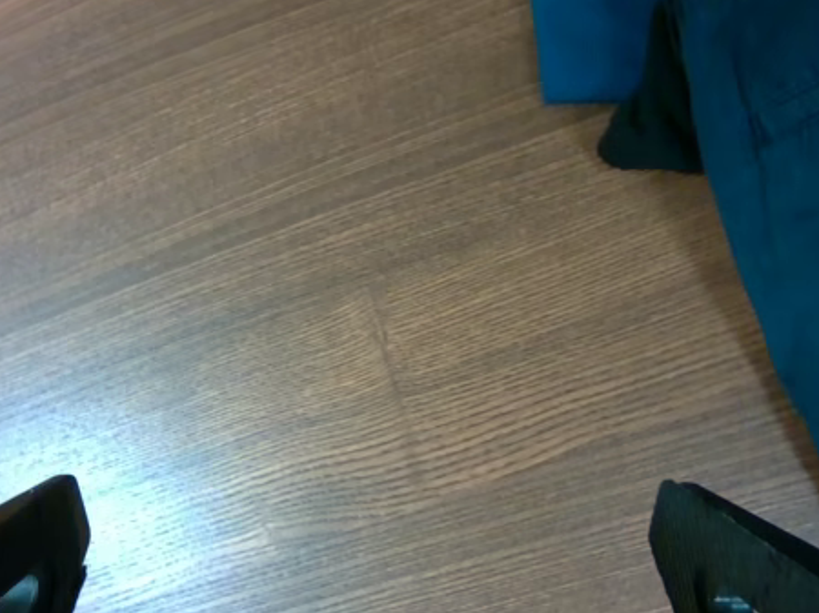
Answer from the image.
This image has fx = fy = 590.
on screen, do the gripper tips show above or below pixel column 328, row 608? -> The gripper tips appear above pixel column 328, row 608 in the picture.
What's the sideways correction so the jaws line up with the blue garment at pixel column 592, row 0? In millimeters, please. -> 99 mm to the right, roughly.
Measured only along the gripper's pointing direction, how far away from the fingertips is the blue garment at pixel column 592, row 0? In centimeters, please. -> Around 24.1 cm forward.
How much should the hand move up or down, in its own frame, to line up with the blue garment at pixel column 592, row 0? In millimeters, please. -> Move 81 mm up.
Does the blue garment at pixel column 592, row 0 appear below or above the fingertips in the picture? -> The blue garment at pixel column 592, row 0 appears above the fingertips in the picture.
